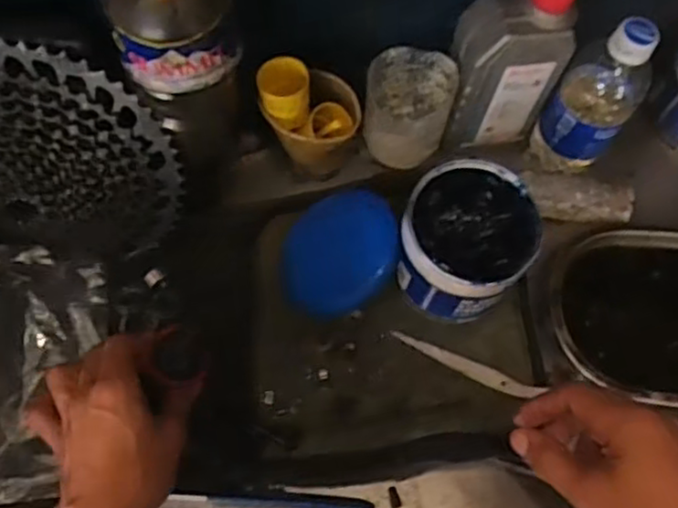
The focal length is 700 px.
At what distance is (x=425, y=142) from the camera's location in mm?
605

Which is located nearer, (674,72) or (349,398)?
(349,398)

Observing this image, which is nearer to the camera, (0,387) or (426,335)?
(0,387)

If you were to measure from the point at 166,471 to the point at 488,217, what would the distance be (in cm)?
30.8

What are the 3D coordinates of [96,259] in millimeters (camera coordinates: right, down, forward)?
(-193, 4, 562)

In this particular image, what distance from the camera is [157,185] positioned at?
520 mm

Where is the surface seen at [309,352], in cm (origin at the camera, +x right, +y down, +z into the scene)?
(-2.3, 7.7, 55.3)

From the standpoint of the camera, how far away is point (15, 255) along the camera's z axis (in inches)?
20.64

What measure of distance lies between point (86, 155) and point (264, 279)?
0.17m

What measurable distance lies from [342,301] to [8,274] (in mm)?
251

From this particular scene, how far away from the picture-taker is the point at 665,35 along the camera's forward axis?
60.4cm

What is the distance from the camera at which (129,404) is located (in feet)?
1.49

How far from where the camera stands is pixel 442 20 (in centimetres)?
56.6

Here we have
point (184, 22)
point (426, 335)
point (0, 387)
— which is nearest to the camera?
point (184, 22)

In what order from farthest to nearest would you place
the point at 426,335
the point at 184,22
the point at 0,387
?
the point at 426,335
the point at 0,387
the point at 184,22

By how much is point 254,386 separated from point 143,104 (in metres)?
0.23

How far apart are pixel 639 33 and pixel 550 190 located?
14.6cm

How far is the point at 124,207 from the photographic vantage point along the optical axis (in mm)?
525

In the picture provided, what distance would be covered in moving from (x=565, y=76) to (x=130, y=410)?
0.42 metres

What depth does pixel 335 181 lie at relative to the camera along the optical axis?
634 mm

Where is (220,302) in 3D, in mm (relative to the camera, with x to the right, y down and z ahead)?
(-97, 40, 578)

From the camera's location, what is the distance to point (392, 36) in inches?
22.60

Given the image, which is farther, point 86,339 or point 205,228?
point 205,228
